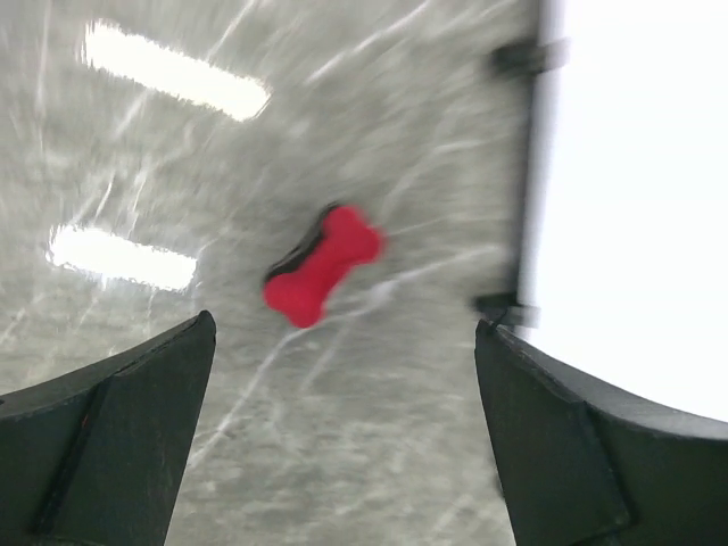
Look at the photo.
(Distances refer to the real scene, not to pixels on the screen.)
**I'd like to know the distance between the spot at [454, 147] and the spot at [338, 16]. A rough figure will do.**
10 cm

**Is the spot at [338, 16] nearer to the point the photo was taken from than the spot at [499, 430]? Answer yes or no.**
no

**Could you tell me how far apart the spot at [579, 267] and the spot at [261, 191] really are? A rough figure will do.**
20 cm

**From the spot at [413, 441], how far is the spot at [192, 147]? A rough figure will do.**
25 cm

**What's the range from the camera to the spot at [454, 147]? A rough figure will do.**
27 cm

